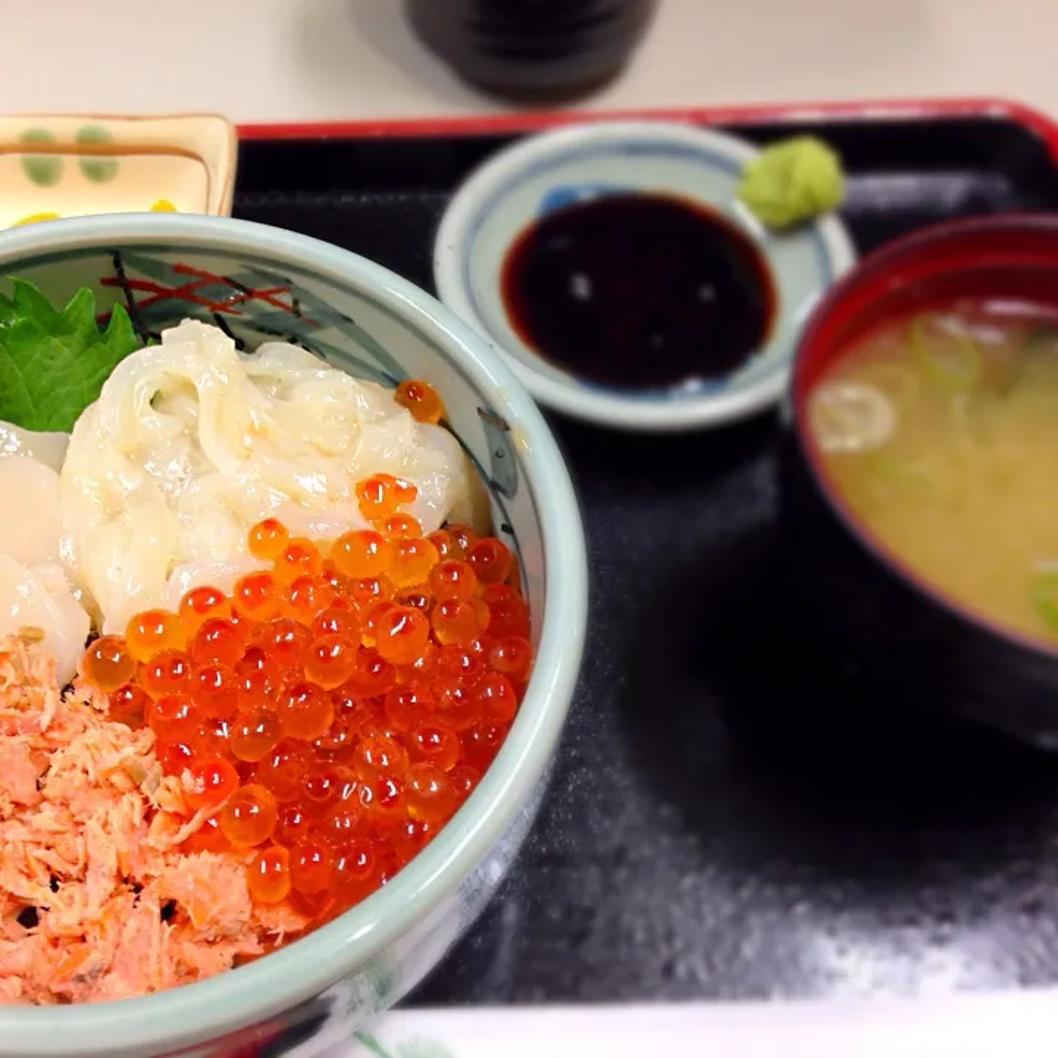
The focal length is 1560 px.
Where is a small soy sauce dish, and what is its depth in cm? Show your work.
Location: (635, 275)
Opposite edges: (441, 222), (803, 322)
Size in the image = √((803 - 441)² + (322 - 222)²) = 376 px
Real size ≈ 8.7 cm
Distance from the camera = focal length · real size / size in the image = 1560 · 8.7 / 376 = 36.1 cm
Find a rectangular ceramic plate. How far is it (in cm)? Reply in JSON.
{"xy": [36, 177], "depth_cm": 33.8}
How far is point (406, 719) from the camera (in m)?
0.247
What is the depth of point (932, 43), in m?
0.407
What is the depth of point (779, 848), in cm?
28.7
